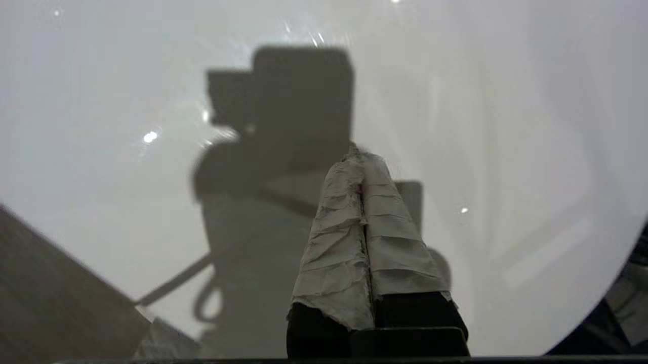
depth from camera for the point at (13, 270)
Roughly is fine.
18 inches

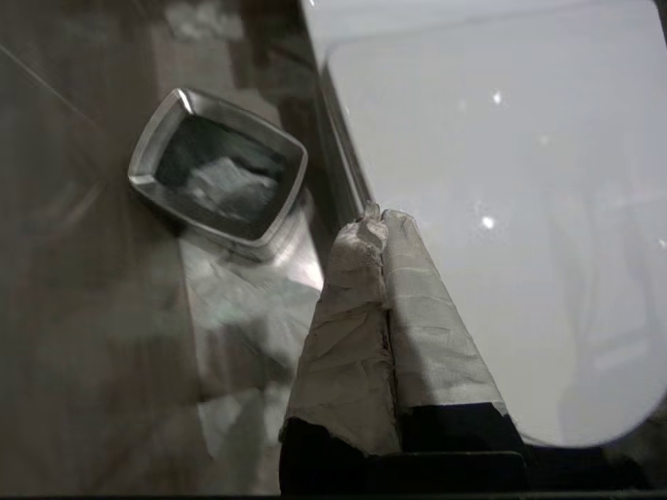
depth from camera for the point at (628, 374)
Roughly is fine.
20 inches

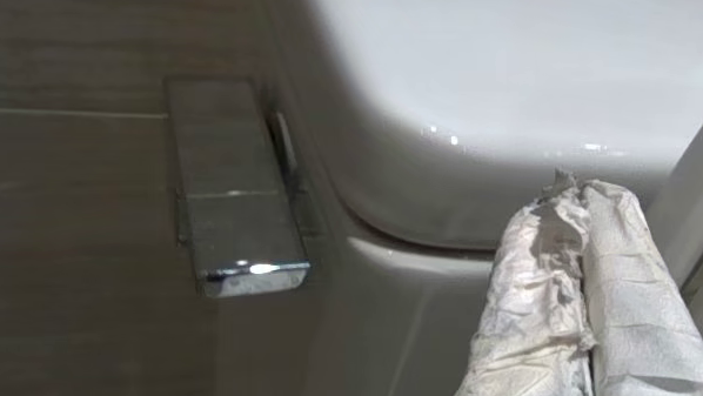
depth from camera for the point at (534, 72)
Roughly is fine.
7 inches

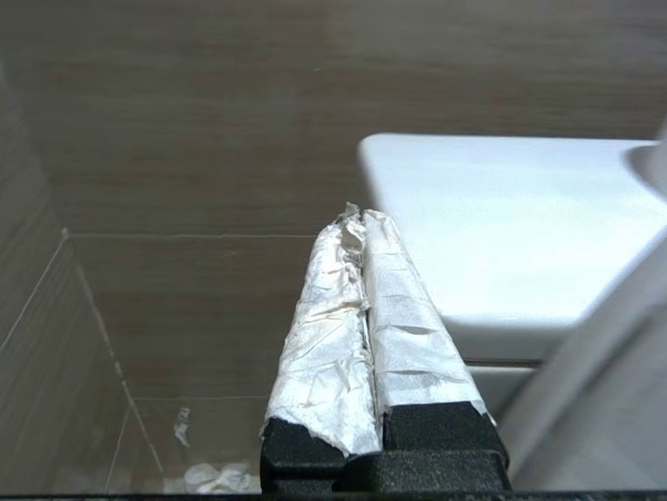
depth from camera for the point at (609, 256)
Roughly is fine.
10 inches

